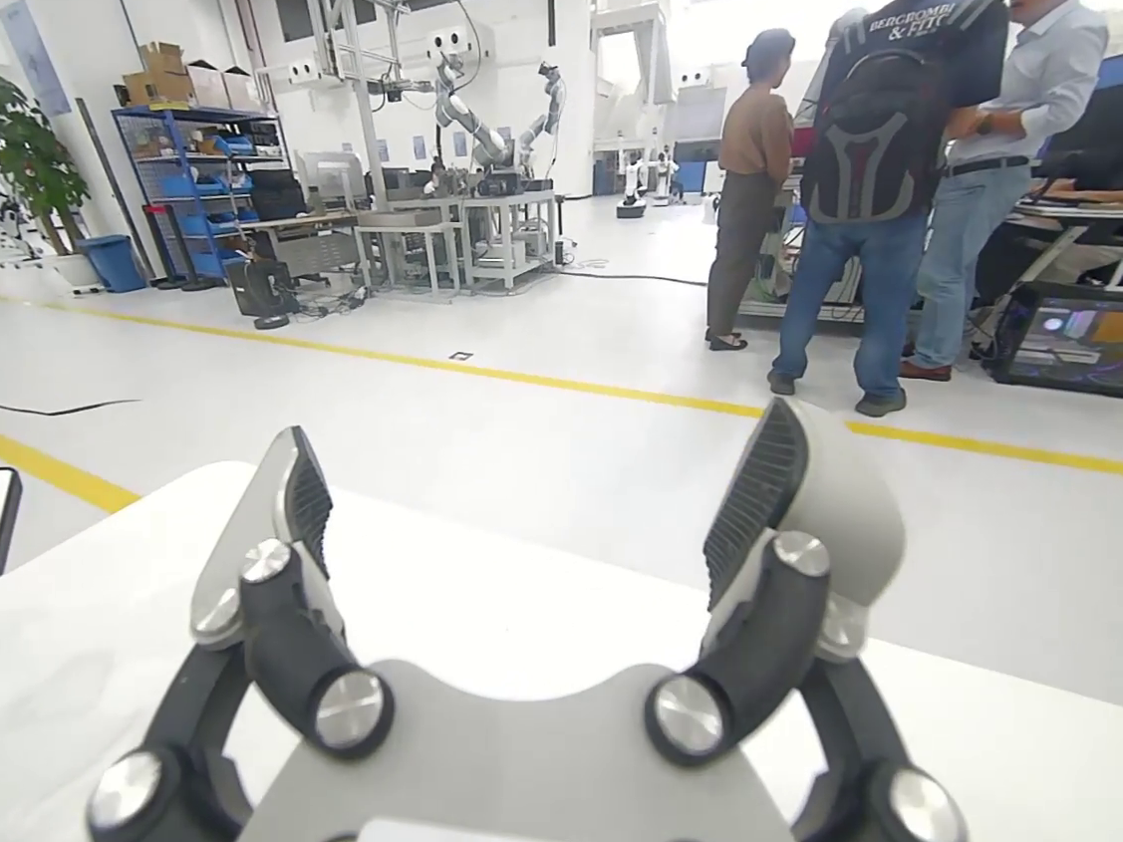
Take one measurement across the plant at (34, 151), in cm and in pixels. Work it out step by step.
Actual size ≈ 52.5 cm
Opposite edges: (4, 174), (56, 136)
Size in pixels = √((56 - 4)² + (174 - 136)²) = 64 px
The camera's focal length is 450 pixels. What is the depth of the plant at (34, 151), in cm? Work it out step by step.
Depth = focal length × actual size / size in pixels = 450 × 52.5 / 64 = 369.1 cm
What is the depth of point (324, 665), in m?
0.063
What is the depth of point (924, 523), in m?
1.349
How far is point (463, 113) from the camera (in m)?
3.298
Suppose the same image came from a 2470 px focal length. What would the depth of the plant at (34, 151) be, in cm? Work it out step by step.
Depth = focal length × actual size / size in pixels = 2470 × 52.5 / 64 = 2026.2 cm
